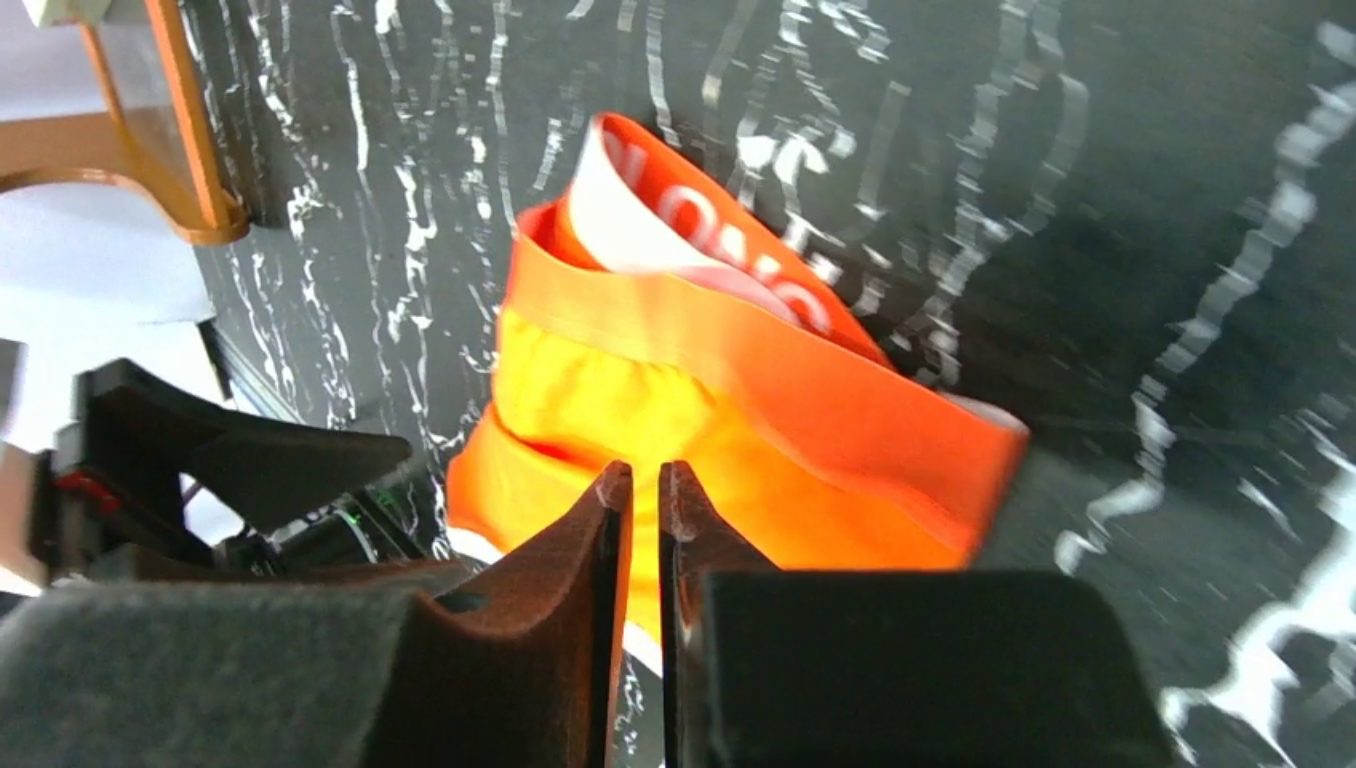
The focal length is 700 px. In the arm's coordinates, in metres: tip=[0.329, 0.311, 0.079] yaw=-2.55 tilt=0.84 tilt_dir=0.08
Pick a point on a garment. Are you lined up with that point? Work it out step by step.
Garment: pixel (694, 364)
Going straight down, the gripper lands at: (758, 404)
Gap right in the image ~ -0.019 m
Gap up in the image ~ 0.006 m
Image right, in the arm's axes = (cos(yaw), sin(yaw)) = (cos(-2.55), sin(-2.55)) = (-0.830, -0.558)
Image up, in the arm's axes = (-sin(yaw), cos(yaw)) = (0.558, -0.830)
Move = gap right * image right + gap up * image up = -0.019 * (-0.830, -0.558) + 0.006 * (0.558, -0.830) = (0.019, 0.006) m
Target = tip + move = (0.329, 0.311) + (0.019, 0.006) = (0.348, 0.317) m
Length of the move = sqrt(0.019**2 + 0.006**2) = 0.01992 m
Lined up (within 0.02 m)? 0.01992 < 0.02, so yes
